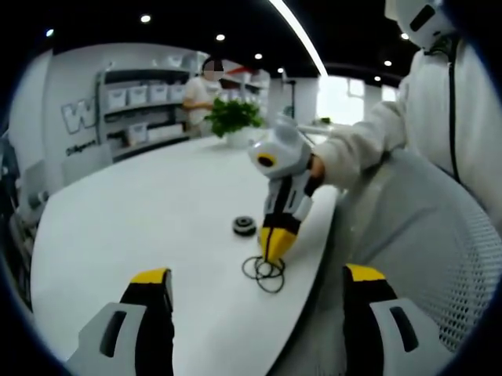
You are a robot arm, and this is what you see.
> distance from camera to the wheel at (x=245, y=225)?
Approximately 11 in.
> is the wheel at (x=245, y=225) over 1.1 in wide
Yes
